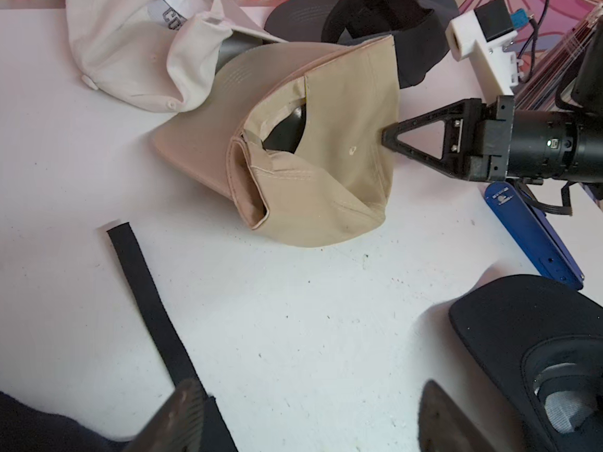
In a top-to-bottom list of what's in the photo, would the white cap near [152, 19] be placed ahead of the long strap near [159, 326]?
Yes.
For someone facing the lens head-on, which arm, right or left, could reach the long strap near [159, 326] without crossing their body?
Right.
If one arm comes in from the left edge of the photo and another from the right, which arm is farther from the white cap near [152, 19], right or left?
Right.
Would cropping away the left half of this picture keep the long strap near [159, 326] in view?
No.
